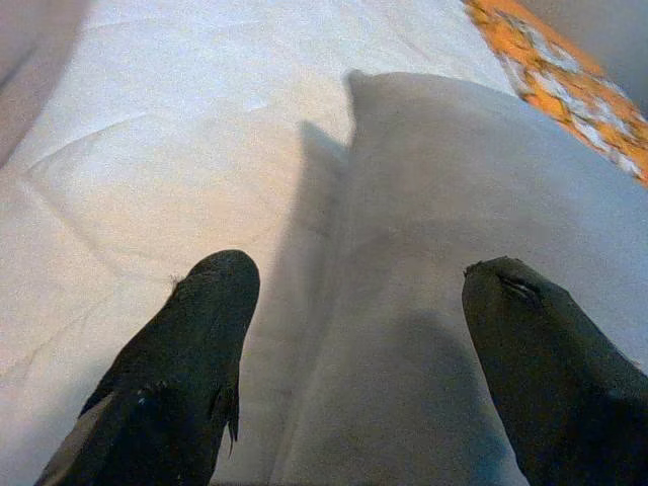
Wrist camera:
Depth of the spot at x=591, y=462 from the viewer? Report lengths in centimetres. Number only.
6.3

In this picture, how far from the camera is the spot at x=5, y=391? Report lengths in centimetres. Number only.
16.3

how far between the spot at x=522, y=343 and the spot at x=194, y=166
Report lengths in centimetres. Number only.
23.3

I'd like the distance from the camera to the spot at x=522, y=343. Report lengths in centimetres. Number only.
7.9

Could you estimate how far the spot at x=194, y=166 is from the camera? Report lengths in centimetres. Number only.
26.3

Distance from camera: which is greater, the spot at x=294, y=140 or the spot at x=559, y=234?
spot at x=294, y=140

